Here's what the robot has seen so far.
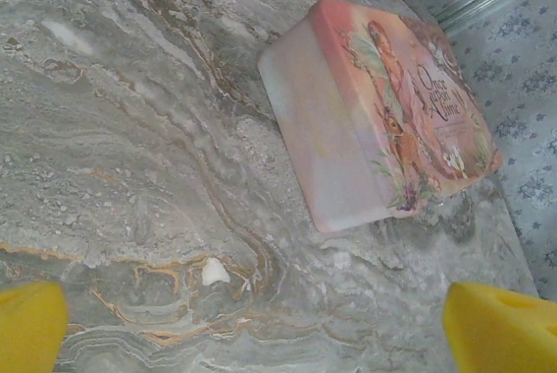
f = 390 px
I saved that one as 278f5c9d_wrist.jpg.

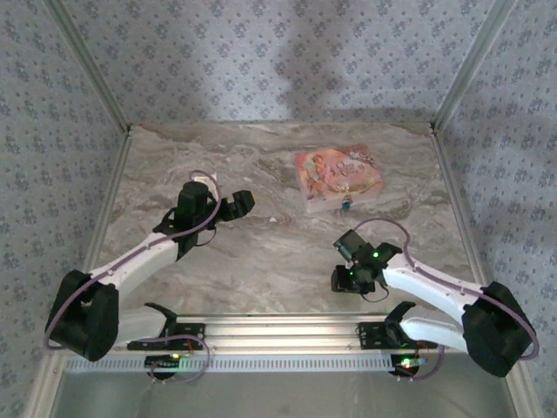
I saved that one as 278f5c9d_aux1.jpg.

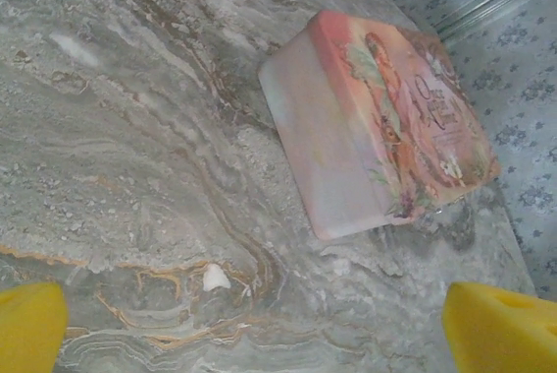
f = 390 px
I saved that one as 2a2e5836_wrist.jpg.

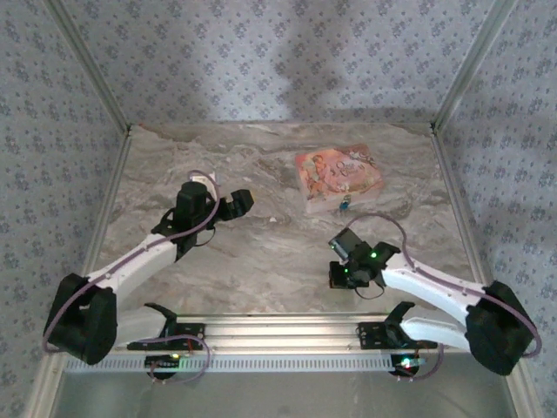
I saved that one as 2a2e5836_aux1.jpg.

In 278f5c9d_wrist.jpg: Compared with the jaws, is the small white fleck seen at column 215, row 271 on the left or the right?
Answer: left
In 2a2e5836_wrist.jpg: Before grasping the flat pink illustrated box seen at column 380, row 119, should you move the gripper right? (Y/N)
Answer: Y.
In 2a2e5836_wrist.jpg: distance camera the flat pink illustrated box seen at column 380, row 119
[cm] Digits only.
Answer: 29.8
